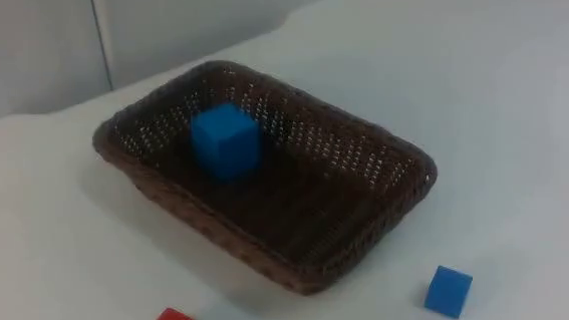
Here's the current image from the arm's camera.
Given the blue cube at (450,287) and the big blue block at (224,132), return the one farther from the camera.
the big blue block
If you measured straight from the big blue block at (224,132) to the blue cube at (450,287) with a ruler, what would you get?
25.0 cm
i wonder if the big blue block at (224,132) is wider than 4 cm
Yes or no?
yes
